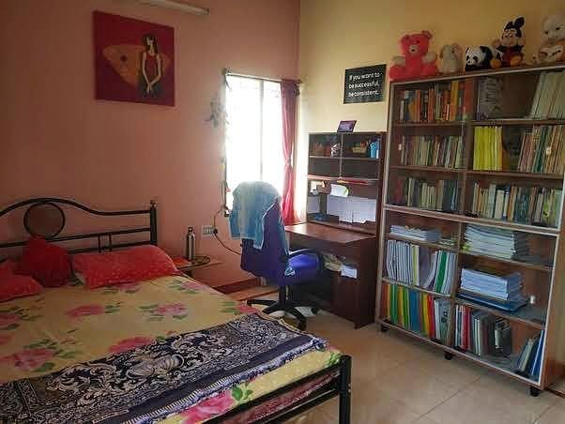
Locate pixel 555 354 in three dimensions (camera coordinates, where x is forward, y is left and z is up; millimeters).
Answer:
(2709, -1741, -908)

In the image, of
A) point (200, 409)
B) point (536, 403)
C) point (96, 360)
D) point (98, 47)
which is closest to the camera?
point (200, 409)

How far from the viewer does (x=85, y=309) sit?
98.4 inches

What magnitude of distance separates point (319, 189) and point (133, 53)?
2.05 metres

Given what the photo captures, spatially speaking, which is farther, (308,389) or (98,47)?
(98,47)

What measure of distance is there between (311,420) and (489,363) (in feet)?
4.34

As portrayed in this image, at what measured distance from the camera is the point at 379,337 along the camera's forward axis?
344 cm

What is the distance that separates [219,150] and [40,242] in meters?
1.71

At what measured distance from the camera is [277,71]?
432cm

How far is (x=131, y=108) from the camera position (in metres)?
3.40

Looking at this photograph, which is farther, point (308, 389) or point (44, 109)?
point (44, 109)

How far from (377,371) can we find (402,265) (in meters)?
0.88

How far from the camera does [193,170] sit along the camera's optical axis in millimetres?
3840

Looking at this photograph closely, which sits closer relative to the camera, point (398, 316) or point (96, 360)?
point (96, 360)

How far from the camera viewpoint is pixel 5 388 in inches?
64.8

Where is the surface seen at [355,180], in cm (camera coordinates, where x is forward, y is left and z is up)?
(372, -64, 28)

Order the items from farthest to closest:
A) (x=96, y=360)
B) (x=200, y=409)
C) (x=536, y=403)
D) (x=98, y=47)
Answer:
(x=98, y=47), (x=536, y=403), (x=96, y=360), (x=200, y=409)

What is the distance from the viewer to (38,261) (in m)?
2.83

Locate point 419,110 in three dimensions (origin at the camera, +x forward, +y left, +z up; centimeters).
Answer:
(325, -105, 78)

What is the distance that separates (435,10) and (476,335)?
2464 millimetres

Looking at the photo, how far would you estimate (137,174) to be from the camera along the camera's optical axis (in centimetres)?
349

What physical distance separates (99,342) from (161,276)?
1.07 m

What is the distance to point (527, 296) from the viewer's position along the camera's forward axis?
2896mm
